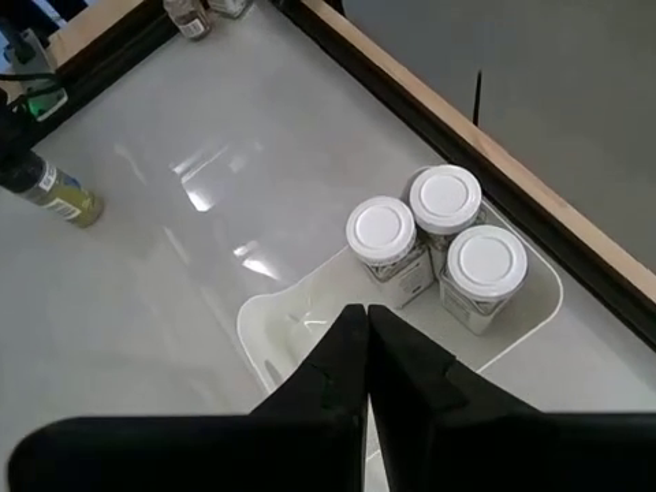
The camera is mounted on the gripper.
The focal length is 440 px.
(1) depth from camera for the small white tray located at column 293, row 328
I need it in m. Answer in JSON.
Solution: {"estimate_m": 0.400}
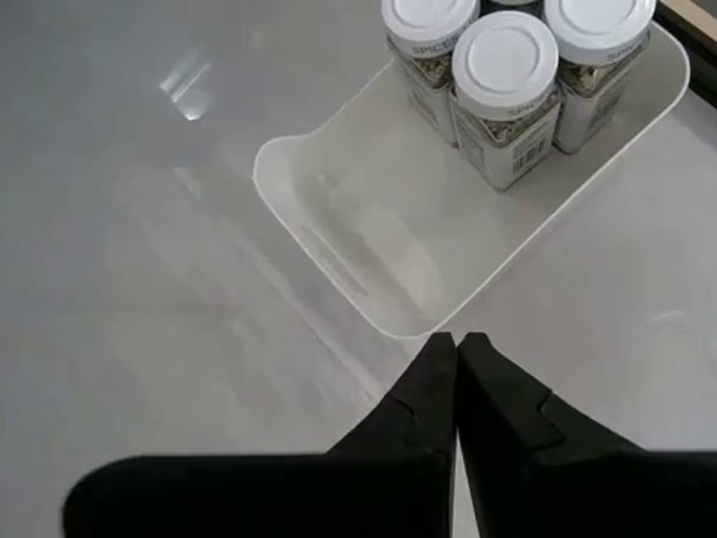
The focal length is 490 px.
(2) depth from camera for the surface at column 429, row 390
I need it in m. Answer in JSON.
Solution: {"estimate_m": 0.075}
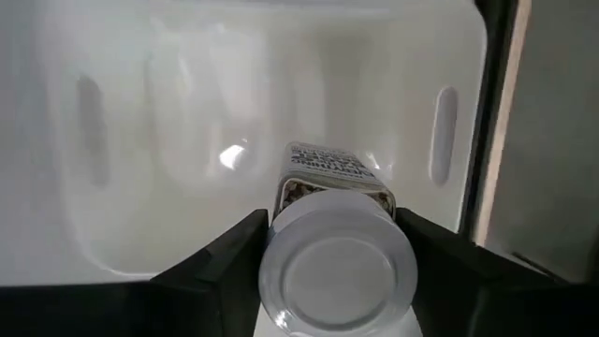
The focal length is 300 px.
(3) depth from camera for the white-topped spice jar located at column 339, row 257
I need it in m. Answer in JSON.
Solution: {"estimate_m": 0.085}
